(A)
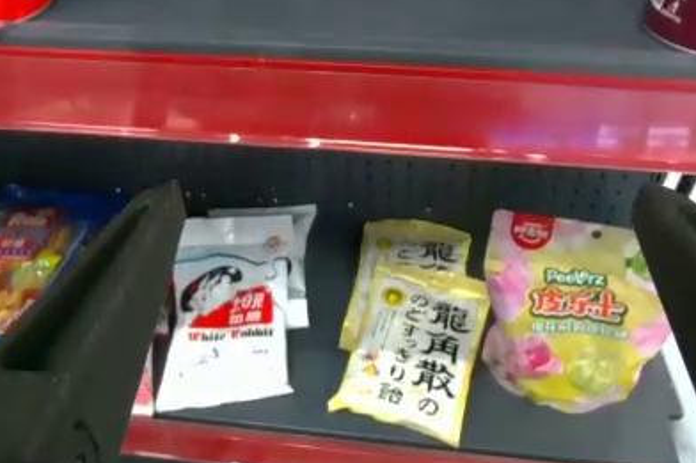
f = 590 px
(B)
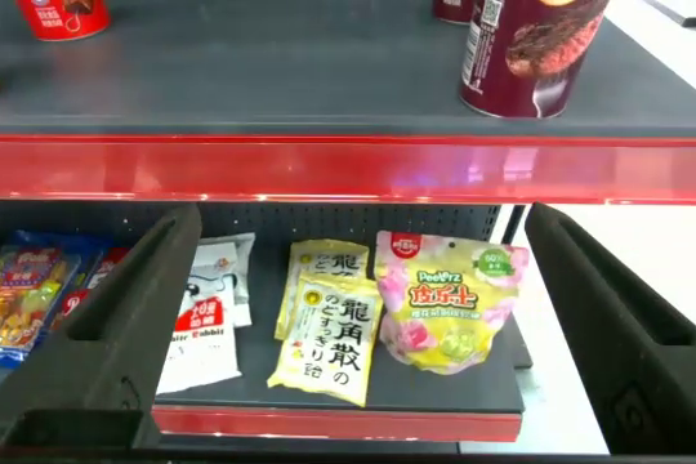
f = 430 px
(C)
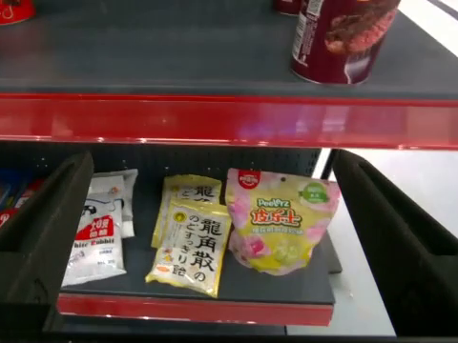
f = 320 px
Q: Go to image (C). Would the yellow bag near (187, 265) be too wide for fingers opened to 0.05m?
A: Yes
